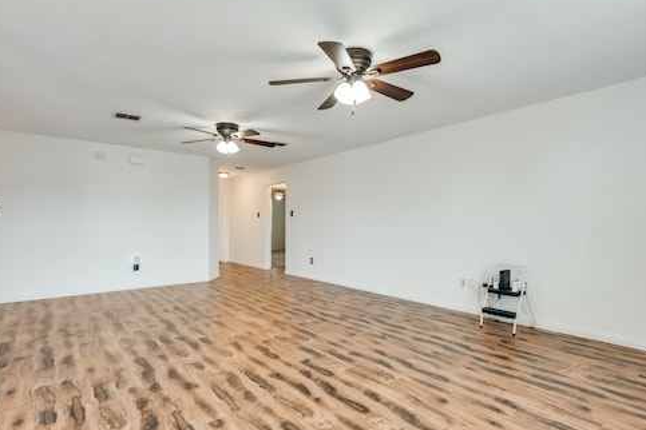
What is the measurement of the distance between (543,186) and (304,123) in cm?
302

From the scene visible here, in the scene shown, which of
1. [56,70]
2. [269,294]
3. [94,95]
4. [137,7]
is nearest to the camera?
[137,7]

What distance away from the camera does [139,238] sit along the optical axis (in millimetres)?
6346

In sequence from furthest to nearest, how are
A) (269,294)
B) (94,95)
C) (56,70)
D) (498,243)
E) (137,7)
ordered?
(269,294), (498,243), (94,95), (56,70), (137,7)

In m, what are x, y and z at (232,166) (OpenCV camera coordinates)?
(-2.15, -1.13, 8.32)

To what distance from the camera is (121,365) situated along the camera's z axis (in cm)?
295

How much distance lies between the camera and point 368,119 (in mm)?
4749

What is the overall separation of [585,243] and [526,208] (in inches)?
27.8

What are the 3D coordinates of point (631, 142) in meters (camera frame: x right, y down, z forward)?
(3.04, -0.71, 3.63)

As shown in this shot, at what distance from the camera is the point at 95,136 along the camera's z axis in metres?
5.54

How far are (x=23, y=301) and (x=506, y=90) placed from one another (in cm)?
702

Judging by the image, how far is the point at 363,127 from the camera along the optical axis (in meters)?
5.14

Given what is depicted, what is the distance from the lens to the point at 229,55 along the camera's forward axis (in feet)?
9.52

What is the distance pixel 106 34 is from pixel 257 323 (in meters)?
3.19

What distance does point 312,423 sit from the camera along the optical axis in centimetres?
213

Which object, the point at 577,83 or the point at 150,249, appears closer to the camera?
the point at 577,83

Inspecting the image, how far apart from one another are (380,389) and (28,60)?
3884 millimetres

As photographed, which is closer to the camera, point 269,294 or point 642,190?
point 642,190

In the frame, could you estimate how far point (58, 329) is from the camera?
12.9ft

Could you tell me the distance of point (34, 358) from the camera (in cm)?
307

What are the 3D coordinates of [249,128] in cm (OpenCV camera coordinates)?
(-107, -124, 514)

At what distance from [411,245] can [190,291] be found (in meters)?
3.81

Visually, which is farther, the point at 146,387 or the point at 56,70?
the point at 56,70
